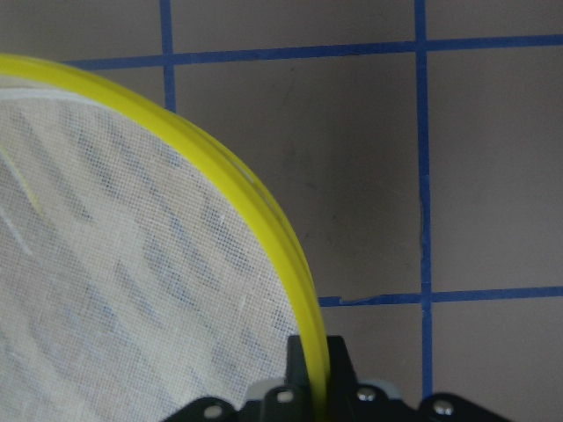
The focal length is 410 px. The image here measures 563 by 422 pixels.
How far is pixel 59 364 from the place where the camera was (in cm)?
19.9

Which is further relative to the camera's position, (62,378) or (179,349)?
(62,378)

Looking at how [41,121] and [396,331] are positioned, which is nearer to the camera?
[41,121]

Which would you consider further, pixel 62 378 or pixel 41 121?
pixel 62 378

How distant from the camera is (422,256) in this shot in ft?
1.29

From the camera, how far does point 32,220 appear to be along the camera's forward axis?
0.18 meters

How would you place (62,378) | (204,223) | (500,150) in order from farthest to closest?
(500,150)
(62,378)
(204,223)

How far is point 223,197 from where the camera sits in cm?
14.6

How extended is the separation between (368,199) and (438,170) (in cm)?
7.1

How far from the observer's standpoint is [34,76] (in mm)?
127

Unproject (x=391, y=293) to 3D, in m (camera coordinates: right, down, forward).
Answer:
(0.101, 0.083, 0.395)

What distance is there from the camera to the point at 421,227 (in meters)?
0.39

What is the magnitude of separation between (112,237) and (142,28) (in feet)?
0.91

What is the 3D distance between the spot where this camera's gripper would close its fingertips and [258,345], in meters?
0.02

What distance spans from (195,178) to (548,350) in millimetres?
413

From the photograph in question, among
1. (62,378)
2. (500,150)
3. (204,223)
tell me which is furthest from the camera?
(500,150)

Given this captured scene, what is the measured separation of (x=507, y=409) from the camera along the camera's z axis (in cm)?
40.3

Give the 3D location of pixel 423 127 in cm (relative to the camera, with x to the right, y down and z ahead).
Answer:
(12.9, -7.7, 38.2)

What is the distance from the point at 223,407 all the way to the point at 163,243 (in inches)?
3.20

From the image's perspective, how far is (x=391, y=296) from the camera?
39.5cm

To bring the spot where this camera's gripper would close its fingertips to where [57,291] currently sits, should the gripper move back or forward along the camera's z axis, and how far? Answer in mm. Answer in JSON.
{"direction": "forward", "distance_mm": 31}

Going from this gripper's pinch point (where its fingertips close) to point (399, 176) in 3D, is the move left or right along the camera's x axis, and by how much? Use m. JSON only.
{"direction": "right", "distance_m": 0.096}

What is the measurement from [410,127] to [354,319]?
0.19 m

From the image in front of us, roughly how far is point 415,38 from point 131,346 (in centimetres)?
34.9

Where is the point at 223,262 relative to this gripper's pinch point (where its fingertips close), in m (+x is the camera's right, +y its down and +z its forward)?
(-0.036, -0.039, 0.001)

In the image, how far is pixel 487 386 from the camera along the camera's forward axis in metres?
0.40

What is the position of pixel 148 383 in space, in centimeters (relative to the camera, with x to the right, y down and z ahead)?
(-6.2, 7.8, 18.0)
